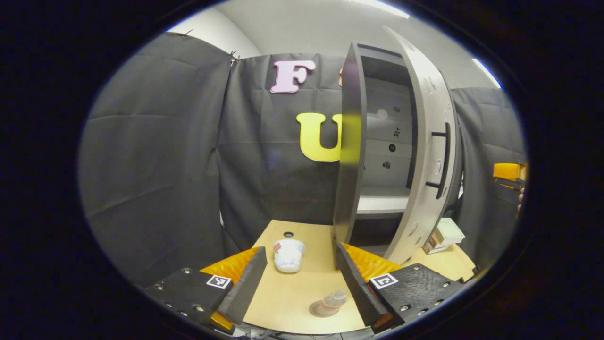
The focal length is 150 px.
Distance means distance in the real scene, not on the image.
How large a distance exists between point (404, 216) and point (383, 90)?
715 mm

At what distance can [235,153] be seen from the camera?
2.785 feet

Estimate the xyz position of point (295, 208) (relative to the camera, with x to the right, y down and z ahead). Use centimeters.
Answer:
(-3.7, 25.6, 92.5)

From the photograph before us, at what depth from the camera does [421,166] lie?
167 millimetres

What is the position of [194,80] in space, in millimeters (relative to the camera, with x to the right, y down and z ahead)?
(-618, -605, 533)

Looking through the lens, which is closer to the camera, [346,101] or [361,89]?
[361,89]

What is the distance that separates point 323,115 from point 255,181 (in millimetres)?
605

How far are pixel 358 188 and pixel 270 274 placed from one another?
0.507 metres

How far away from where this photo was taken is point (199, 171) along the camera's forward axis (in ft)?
2.334

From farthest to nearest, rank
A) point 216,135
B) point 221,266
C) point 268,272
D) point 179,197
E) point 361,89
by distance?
1. point 216,135
2. point 179,197
3. point 268,272
4. point 361,89
5. point 221,266

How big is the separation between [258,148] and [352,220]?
69.7 centimetres

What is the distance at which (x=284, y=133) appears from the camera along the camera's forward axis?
0.848m

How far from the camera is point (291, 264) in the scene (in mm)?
456

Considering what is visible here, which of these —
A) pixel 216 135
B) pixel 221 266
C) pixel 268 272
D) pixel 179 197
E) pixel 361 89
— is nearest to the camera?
pixel 221 266

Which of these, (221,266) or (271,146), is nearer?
(221,266)

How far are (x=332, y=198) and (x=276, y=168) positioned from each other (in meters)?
0.391

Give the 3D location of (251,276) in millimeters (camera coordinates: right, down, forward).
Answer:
(-41, 97, 91)

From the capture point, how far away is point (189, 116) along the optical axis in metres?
0.593

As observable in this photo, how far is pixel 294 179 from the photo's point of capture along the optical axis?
2.903 feet

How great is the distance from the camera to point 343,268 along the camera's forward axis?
0.107 meters

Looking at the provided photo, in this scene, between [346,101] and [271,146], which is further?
[271,146]

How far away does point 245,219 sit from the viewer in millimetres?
932

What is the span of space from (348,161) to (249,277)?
497 mm
